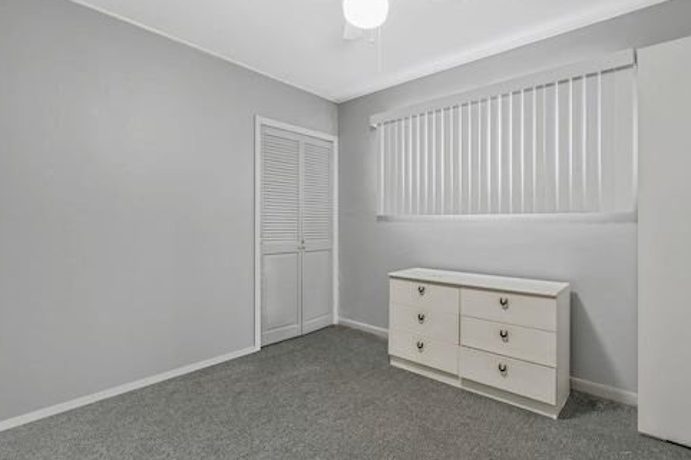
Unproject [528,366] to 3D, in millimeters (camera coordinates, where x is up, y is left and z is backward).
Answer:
(-834, -1133, -2289)

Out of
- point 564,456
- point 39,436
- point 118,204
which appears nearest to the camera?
point 564,456

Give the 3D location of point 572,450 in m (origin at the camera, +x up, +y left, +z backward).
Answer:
(-1.11, -1.15, -1.88)

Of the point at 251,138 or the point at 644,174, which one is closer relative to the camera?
the point at 644,174

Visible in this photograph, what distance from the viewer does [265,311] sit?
142 inches

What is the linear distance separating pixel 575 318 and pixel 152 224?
3.04 meters

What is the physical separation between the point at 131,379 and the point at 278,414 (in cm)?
112

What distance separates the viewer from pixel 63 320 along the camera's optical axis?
2455 mm

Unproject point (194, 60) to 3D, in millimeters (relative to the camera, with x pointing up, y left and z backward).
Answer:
(1319, 1157, -3017)

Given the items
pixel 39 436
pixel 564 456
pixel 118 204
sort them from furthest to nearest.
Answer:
1. pixel 118 204
2. pixel 39 436
3. pixel 564 456

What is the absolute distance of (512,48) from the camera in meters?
2.79

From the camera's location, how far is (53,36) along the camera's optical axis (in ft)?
7.77

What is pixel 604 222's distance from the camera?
2.38 metres

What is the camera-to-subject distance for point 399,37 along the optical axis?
9.09ft

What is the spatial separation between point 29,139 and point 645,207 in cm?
344

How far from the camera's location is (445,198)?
3.24m

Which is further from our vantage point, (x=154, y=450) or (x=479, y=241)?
(x=479, y=241)

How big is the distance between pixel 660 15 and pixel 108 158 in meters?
3.59

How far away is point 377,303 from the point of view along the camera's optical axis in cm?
386

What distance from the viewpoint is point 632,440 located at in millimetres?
1924

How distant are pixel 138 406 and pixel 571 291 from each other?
2918mm

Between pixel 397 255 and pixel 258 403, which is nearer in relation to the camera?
pixel 258 403

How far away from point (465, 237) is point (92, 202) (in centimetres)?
268
